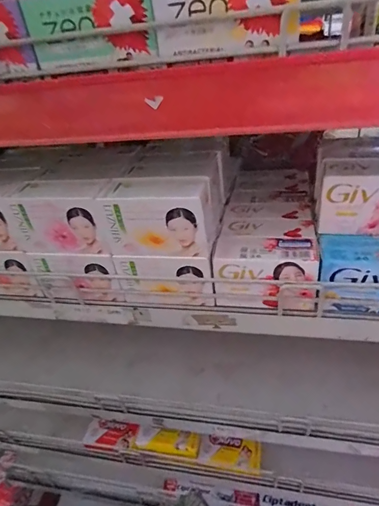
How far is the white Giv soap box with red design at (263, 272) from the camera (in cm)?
33.2
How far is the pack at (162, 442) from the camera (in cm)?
54.2
